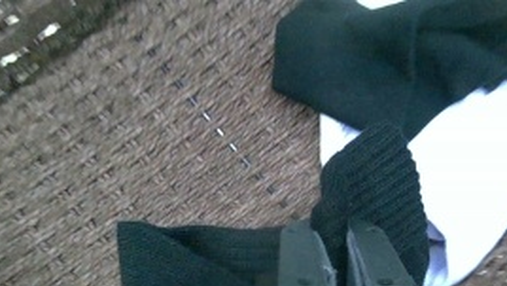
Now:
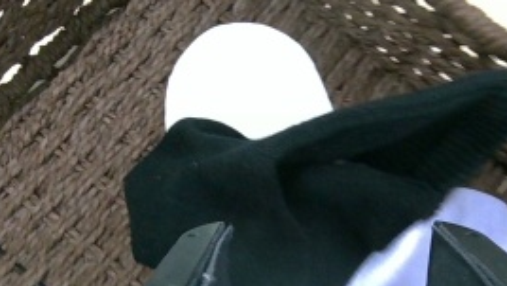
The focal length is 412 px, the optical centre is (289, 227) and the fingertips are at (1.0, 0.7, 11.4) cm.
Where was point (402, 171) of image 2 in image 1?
[487, 46]
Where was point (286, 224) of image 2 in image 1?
[405, 66]
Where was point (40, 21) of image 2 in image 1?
out of view
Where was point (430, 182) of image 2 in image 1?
[503, 58]
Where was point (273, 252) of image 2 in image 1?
[387, 88]
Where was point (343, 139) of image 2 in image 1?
[457, 11]
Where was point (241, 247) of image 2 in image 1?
[363, 83]
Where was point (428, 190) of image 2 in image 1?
[500, 64]
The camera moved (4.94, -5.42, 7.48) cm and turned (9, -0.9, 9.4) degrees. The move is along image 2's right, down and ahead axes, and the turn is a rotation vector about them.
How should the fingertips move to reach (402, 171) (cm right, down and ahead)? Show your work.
Same point in image 1: (487, 46)
Lens distortion: small
Without the rotation = (487, 46) rotated by (-9, 0.9, -9.4) degrees = (457, 89)
Parallax in y = 89 − 171 = -82 px
Pixels from centre = 89 − 227 = -138 px
Depth = (focal length × move down − pixels from centre × move ahead) ÷ parallax = (412 × (-5.42) − (-138) × 7.48) ÷ (-82) = (-2233.04 − (-1032.24)) ÷ (-82) = -1200.8 ÷ (-82) = 14.6 cm
Right of the camera = (x − centre x) × depth ÷ focal length = (402 − 289) × 14.6 ÷ 412 = 4.0 cm
Down from the camera = (y − centre y) × depth ÷ focal length = (171 − 227) × 14.6 ÷ 412 = -2.0 cm
From the fingertips = (right, down, depth) − fingertips = (4.0, -2.0, 14.6) − (1.0, 0.7, 11.4) = (3.0, -2.7, 3.2) cm
Between the fingers? no
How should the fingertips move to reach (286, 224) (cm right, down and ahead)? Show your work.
Same point in image 1: (405, 66)
Lens distortion: small
Without the rotation = (405, 66) rotated by (-9, 0.9, -9.4) degrees = (385, 120)
Parallax in y = 120 − 224 = -104 px
Pixels from centre = 120 − 227 = -107 px
Depth = (focal length × move down − pixels from centre × move ahead) ÷ parallax = (412 × (-5.42) − (-107) × 7.48) ÷ (-104) = (-2233.04 − (-800.36)) ÷ (-104) = -1432.68 ÷ (-104) = 13.8 cm
Right of the camera = (x − centre x) × depth ÷ focal length = (286 − 289) × 13.8 ÷ 412 = -0.1 cm
Down from the camera = (y − centre y) × depth ÷ focal length = (224 − 227) × 13.8 ÷ 412 = -0.1 cm
From the fingertips = (right, down, depth) − fingertips = (-0.1, -0.1, 13.8) − (1.0, 0.7, 11.4) = (-1.1, -0.8, 2.4) cm
Between the fingers? no
